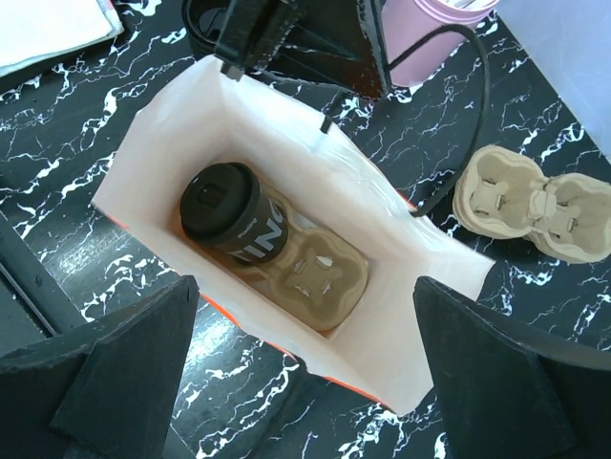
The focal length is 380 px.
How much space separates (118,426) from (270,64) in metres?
0.176

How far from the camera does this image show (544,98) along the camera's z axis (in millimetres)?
553

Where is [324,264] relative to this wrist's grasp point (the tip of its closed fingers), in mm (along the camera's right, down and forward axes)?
(19, 17, 295)

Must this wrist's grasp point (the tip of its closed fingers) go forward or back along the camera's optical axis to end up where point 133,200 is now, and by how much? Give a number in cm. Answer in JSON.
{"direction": "forward", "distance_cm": 6.8}

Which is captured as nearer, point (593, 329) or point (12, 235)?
point (12, 235)

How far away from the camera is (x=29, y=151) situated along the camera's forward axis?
44.2 centimetres

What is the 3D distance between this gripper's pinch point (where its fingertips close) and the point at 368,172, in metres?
0.113

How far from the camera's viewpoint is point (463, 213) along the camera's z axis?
0.454m

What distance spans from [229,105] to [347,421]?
1.321 ft

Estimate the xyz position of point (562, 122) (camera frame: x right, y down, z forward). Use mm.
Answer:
(380, -165, 554)

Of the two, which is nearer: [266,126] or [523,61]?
[266,126]

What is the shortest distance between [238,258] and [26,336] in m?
0.259

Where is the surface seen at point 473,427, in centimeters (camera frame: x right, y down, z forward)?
(4.2, 5.0, 9.6)

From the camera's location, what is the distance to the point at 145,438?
101 millimetres

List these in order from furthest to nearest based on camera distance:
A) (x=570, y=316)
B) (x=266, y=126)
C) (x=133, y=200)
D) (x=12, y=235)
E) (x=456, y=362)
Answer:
(x=570, y=316) → (x=12, y=235) → (x=266, y=126) → (x=133, y=200) → (x=456, y=362)

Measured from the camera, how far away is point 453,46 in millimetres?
444

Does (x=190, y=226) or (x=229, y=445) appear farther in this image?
(x=229, y=445)

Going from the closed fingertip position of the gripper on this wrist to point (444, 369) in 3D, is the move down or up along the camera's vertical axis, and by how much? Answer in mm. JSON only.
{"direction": "down", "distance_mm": 23}

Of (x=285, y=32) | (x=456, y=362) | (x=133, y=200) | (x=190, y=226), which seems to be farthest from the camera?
(x=190, y=226)

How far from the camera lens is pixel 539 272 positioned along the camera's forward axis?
0.526 m

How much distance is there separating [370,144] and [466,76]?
18.2cm

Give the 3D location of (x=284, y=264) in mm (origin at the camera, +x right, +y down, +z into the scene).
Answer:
(-30, 36, 439)

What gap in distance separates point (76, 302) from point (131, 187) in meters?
0.304

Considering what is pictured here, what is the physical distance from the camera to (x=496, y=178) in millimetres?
493

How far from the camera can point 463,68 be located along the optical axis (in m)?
0.537

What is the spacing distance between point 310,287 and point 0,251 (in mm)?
364

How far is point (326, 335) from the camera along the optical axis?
1.452 feet
